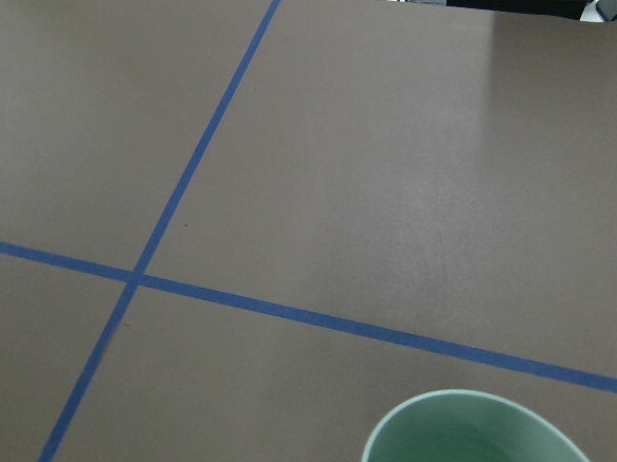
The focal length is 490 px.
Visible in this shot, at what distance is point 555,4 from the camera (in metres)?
0.612

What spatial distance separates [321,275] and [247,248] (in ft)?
0.222

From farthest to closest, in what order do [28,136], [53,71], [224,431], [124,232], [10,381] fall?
[53,71] → [28,136] → [124,232] → [10,381] → [224,431]

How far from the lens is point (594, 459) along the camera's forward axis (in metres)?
0.311

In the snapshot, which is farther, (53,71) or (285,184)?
(53,71)

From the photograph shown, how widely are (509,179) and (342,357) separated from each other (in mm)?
219

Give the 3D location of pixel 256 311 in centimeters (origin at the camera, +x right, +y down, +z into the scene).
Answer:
(-4.0, 6.3, 38.2)

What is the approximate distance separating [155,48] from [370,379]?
436 mm

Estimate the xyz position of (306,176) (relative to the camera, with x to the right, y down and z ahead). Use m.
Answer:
(-0.002, -0.051, 0.448)

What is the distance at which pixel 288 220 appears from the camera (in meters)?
0.424

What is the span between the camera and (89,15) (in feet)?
1.962

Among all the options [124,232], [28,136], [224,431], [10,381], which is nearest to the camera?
[224,431]

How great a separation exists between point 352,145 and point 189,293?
7.95 inches

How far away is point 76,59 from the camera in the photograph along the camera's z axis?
556 mm

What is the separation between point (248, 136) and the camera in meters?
0.477

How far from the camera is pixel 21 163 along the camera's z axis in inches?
18.89

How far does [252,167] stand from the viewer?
0.457m

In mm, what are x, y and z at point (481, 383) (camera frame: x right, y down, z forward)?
(121, 107, 341)

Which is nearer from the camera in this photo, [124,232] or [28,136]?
[124,232]

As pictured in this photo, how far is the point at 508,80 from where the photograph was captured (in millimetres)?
492

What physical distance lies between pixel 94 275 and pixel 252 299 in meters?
0.136

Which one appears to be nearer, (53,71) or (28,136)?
(28,136)

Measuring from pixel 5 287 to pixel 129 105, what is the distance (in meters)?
0.215
